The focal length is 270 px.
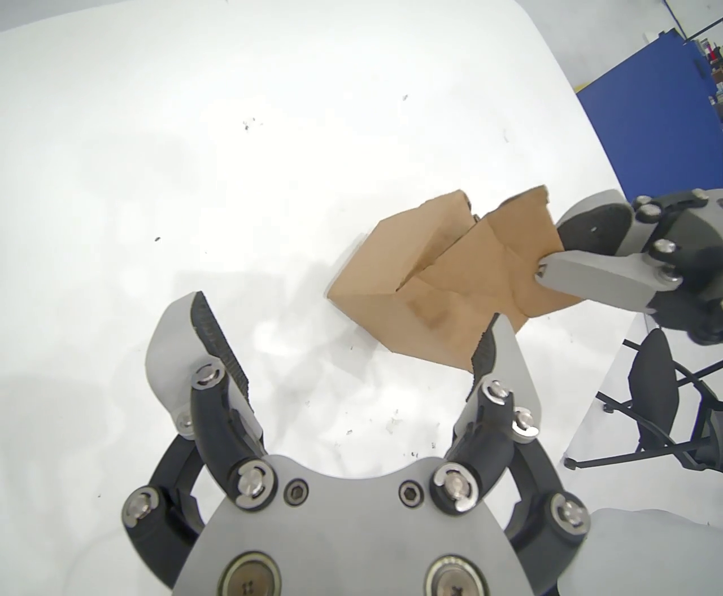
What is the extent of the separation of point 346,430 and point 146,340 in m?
0.151

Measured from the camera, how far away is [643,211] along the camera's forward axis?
0.405 ft

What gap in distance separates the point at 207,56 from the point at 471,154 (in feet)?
0.921

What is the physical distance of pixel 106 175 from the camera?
0.535ft

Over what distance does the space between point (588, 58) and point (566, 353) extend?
12.299 ft

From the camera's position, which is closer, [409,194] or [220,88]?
[220,88]

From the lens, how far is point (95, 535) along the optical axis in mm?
138

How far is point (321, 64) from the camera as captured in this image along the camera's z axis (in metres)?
0.242

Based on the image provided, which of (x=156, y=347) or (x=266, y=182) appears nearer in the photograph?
(x=156, y=347)

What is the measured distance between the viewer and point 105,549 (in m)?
0.139

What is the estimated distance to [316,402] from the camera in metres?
0.201

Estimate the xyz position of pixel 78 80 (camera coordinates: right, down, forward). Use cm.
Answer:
(-18.6, -15.2, 16.0)

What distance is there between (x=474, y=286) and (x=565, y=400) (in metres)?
0.306

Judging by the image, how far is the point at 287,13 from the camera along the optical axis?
9.20 inches

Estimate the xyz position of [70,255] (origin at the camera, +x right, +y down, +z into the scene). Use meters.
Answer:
(-0.168, -0.030, 0.151)

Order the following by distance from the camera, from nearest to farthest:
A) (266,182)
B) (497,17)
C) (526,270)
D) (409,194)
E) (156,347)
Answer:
(156,347)
(526,270)
(266,182)
(409,194)
(497,17)

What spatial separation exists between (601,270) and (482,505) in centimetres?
11.4

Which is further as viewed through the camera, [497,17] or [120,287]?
[497,17]

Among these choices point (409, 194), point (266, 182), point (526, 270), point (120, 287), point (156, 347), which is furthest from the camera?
point (409, 194)

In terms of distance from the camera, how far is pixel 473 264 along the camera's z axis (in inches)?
5.14

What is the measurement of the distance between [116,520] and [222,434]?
164 mm

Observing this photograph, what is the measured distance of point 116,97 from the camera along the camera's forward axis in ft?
0.556

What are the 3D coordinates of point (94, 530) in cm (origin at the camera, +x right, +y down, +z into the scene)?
(-14.9, 13.0, 13.8)
